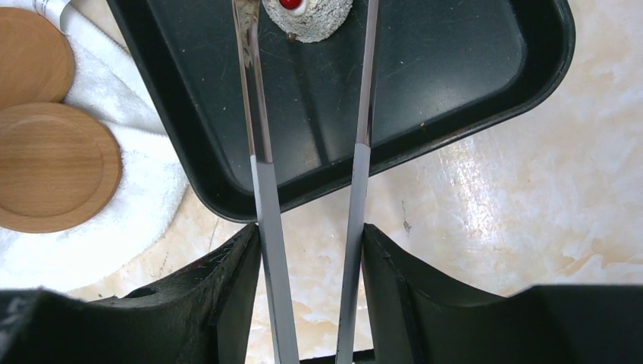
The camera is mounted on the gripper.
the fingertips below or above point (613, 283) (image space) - Above
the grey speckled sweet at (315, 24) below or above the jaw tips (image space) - Above
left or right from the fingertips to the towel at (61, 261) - Left
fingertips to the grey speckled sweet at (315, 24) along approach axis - 4.7 inches
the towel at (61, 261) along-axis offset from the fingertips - 1.3 inches
